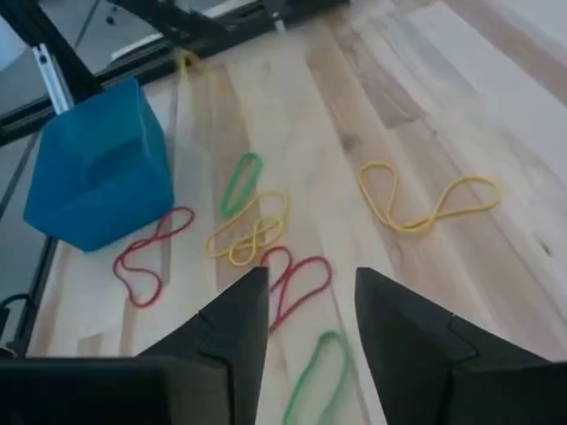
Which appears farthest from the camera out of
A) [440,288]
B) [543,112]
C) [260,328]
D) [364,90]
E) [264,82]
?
[264,82]

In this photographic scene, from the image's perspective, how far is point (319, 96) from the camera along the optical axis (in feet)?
1.38

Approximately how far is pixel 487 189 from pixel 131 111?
1.237 feet

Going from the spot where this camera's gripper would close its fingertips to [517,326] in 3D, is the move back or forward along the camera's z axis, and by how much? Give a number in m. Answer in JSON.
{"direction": "forward", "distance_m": 0.114}

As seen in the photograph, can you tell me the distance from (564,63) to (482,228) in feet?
0.63

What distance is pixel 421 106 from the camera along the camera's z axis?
1.187 feet

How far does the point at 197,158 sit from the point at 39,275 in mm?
204

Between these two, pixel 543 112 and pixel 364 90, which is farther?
pixel 364 90

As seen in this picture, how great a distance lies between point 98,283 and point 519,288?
1.115 ft

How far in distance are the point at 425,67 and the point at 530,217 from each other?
0.20 meters

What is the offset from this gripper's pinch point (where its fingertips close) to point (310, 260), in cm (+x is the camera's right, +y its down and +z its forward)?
(1.2, 1.8, 18.7)

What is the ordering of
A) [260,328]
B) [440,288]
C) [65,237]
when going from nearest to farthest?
[260,328] → [440,288] → [65,237]

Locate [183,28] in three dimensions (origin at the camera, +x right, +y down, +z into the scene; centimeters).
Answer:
(-14.0, -25.6, 53.0)

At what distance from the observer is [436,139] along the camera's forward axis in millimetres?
331

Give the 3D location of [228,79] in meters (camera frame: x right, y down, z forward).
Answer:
(-0.073, -0.177, 0.509)

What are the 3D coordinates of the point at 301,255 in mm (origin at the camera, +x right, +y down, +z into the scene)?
(14, 34, 302)

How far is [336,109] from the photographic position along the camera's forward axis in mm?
400

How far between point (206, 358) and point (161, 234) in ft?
1.08

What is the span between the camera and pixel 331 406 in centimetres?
22.8

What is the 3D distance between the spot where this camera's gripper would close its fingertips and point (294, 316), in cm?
17.2

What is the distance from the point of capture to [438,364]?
62 mm

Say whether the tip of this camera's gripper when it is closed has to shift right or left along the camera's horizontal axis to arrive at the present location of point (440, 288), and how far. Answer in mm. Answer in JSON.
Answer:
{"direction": "right", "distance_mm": 94}

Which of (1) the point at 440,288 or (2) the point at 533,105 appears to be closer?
(1) the point at 440,288

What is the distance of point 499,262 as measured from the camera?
0.820ft

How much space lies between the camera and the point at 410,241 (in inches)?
10.99

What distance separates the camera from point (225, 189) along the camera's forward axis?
378 mm

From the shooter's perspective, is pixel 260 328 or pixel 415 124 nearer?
pixel 260 328
